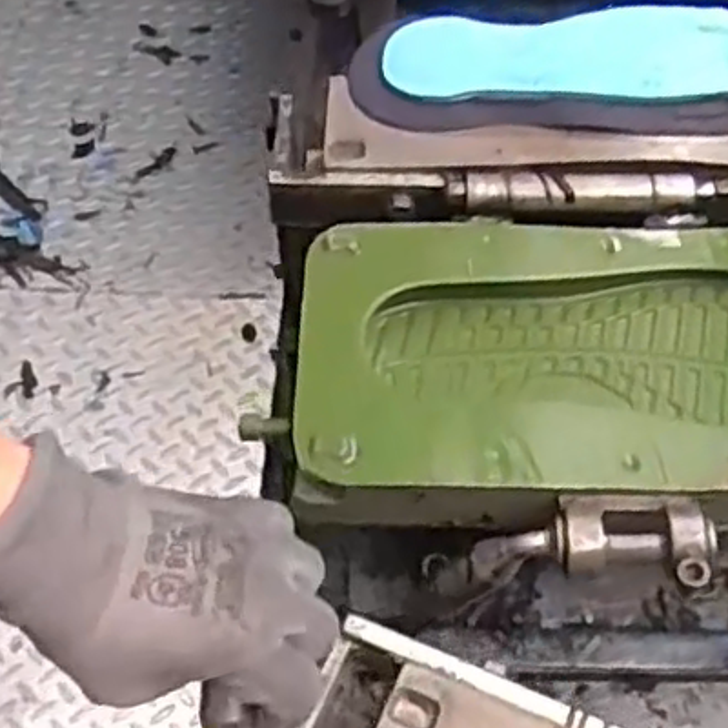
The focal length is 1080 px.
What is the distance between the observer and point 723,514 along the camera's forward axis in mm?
565

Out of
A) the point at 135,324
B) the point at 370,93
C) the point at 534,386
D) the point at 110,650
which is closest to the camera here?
the point at 110,650

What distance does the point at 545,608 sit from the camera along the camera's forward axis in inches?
26.32

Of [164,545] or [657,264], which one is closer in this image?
[164,545]

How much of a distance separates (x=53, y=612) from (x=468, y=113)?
40.3cm

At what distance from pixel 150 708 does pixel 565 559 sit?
3.072 feet

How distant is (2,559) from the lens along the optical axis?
1.342 ft

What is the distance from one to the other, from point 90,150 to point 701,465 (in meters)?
1.468

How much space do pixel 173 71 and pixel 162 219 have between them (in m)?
0.353

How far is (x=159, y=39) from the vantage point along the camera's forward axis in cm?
196.4

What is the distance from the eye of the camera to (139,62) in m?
1.933

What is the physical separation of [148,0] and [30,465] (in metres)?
1.792

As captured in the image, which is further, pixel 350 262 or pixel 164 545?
pixel 350 262

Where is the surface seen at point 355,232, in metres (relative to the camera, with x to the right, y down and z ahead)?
(-0.005, -0.078, 0.636)

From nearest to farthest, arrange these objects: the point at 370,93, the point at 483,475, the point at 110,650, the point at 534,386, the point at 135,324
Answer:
the point at 110,650 → the point at 483,475 → the point at 534,386 → the point at 370,93 → the point at 135,324

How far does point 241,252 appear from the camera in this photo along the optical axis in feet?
5.493

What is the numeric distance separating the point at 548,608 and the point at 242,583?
0.941ft

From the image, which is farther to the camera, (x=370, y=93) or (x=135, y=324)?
(x=135, y=324)

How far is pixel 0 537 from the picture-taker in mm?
407

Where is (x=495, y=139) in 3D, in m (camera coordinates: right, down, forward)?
(0.083, -0.141, 0.670)

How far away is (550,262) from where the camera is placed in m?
0.625

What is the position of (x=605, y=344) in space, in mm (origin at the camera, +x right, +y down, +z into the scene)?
(141, -11, 624)

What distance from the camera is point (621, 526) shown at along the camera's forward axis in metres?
0.530
